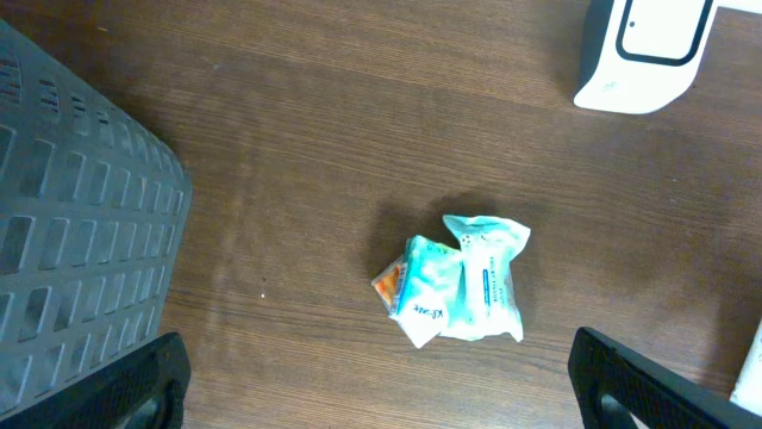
Input: If you use the teal packets as a reference, is the grey crate at <72, 238> on the left or the right in the photo?
A: right
B: left
Output: B: left
Input: does moving the teal packets to the grey crate at <72, 238> mean bringing it closer to the camera or farther from the camera?
A: closer
B: farther
Output: A: closer
